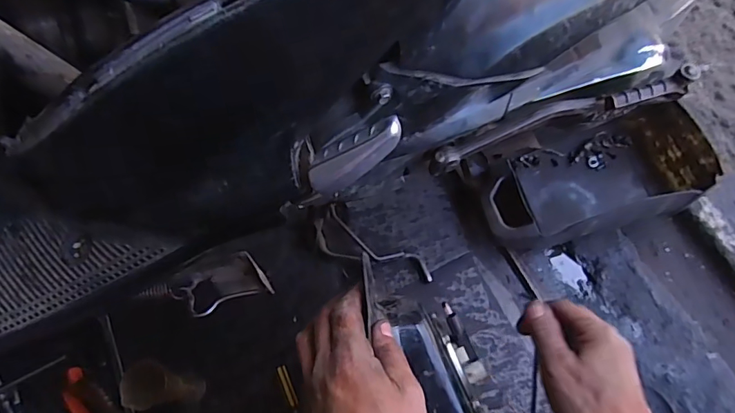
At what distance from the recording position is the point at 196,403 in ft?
2.095

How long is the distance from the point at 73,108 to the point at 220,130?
0.086 metres

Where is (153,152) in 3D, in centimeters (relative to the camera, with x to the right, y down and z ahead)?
(-14.4, -3.6, 32.5)

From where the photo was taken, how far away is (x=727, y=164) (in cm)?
79.2

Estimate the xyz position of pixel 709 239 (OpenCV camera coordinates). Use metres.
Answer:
(0.525, 0.051, 0.744)

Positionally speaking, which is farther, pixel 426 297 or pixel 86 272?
pixel 426 297

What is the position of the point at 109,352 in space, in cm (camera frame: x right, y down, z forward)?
(-34.0, 19.2, 63.8)

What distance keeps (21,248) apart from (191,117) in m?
0.263

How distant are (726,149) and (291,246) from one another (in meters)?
0.728

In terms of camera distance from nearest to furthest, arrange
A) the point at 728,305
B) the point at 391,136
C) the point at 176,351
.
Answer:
the point at 391,136
the point at 176,351
the point at 728,305

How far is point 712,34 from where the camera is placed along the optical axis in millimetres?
869

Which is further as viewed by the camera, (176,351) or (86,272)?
(176,351)

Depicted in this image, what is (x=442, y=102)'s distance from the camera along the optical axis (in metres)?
0.378

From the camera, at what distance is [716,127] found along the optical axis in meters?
0.811

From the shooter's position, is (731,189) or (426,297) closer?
(426,297)

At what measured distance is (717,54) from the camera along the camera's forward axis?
852 millimetres

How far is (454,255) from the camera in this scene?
2.344 ft

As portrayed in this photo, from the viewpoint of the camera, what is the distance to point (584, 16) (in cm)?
34.9

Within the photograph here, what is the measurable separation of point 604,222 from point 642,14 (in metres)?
0.308

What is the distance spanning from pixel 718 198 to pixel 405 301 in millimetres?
624

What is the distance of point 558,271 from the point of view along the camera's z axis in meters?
0.738

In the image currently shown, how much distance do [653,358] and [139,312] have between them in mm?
714

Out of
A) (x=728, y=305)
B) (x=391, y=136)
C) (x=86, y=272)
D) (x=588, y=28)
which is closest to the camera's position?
(x=391, y=136)
